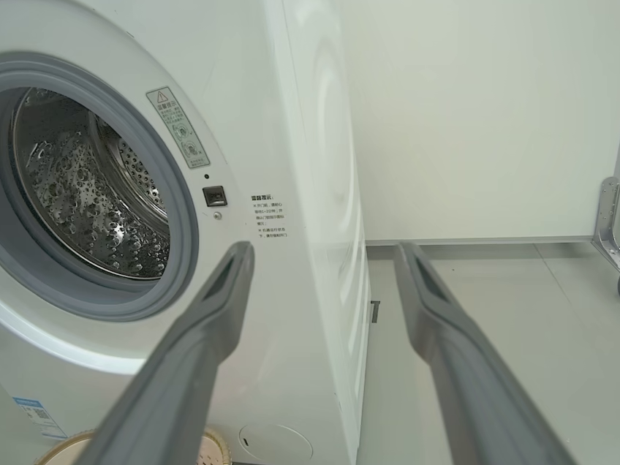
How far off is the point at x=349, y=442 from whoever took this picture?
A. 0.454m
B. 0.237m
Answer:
A. 0.454m
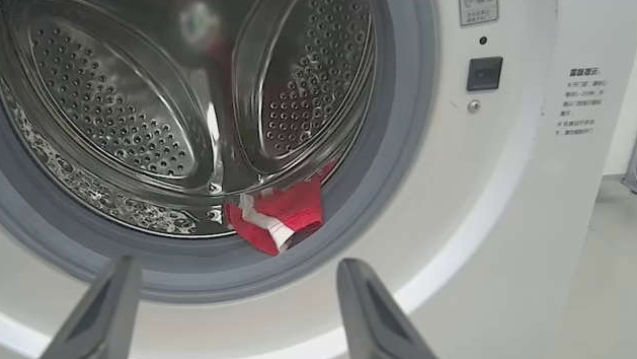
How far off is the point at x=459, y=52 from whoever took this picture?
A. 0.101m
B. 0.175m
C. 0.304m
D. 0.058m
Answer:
C. 0.304m
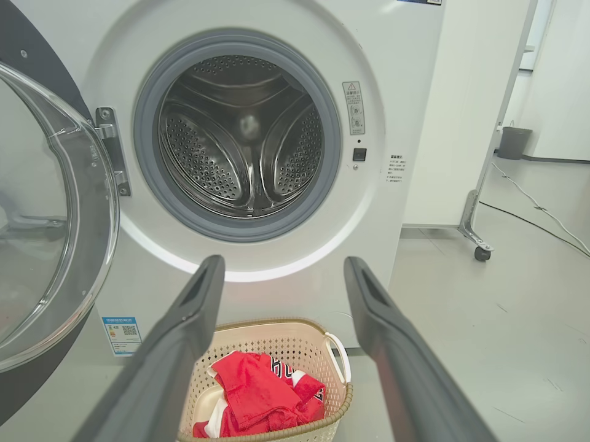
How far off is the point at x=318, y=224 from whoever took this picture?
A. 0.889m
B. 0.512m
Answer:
B. 0.512m
